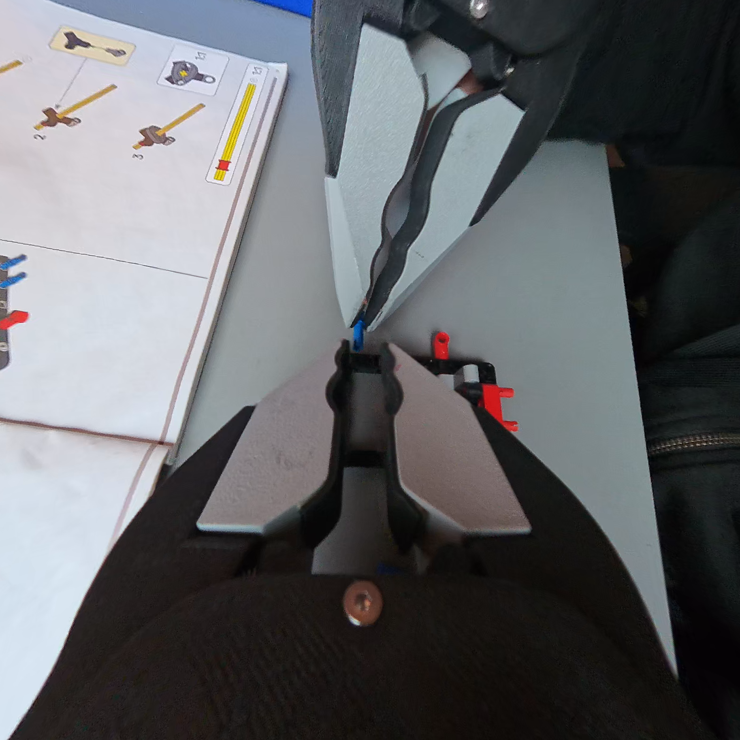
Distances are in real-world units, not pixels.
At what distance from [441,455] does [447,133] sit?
4.39 inches

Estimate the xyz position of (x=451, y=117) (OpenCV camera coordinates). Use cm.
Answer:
(2.8, -8.7, 11.6)

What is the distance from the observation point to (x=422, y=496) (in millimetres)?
69

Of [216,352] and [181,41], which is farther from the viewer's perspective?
[181,41]

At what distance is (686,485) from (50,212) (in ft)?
1.22

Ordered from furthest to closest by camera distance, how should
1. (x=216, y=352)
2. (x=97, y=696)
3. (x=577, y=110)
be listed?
(x=577, y=110)
(x=216, y=352)
(x=97, y=696)

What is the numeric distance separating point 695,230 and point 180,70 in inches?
14.03

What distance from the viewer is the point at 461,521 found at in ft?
0.21

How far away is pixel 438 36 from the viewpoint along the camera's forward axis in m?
0.12

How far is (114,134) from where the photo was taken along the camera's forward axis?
0.19 m

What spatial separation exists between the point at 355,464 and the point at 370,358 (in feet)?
0.17

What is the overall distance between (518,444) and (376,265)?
0.14 m

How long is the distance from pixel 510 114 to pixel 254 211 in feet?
0.46

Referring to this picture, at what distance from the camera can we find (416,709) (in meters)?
0.04

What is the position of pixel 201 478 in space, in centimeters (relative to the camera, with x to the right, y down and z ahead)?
(-3.8, 2.5, 7.3)

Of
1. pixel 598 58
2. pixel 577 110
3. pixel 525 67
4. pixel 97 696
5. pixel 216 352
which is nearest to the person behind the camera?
pixel 97 696

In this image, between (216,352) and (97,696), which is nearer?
(97,696)

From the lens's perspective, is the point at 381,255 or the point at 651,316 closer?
the point at 381,255

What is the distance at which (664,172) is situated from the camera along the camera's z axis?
0.32 meters

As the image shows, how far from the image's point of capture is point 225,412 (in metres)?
0.15

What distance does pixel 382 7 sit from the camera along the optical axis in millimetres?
96

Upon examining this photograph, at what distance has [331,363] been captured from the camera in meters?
0.12

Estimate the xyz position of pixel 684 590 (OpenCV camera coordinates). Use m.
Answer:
(0.170, 0.120, 0.176)
